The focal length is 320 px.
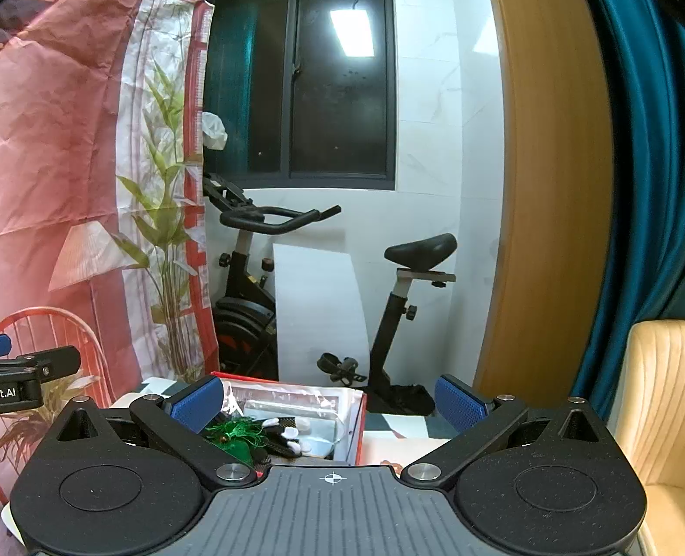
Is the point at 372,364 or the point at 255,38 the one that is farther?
the point at 255,38

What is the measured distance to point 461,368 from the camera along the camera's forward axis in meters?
1.04

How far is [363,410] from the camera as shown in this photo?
511 mm

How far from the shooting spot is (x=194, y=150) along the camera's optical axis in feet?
2.91

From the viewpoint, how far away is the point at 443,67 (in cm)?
110.8

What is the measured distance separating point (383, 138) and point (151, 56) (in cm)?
103.0

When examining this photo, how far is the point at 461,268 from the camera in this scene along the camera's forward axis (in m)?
1.19

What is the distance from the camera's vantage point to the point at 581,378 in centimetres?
72.6

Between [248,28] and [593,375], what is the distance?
7.164ft

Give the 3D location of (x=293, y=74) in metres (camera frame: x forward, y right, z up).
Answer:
(1.341, -0.223, 0.991)

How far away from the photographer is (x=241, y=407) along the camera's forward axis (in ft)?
1.77

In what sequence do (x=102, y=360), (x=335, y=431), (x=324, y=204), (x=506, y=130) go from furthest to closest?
(x=324, y=204), (x=506, y=130), (x=102, y=360), (x=335, y=431)

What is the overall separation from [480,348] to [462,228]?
53.9 centimetres

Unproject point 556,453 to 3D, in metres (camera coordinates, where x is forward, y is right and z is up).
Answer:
(0.052, 0.048, -0.037)

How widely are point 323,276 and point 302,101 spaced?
86.9 cm

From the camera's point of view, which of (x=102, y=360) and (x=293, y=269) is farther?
(x=293, y=269)

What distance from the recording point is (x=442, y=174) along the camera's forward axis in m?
1.23

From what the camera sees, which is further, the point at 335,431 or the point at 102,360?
the point at 102,360

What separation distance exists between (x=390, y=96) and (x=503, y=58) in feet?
2.52

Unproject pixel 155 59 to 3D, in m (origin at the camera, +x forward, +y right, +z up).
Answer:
(0.616, -0.489, 0.602)

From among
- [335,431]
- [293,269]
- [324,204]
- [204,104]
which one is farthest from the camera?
[204,104]

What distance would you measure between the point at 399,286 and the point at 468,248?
30.3cm

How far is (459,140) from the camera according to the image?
1.18 m
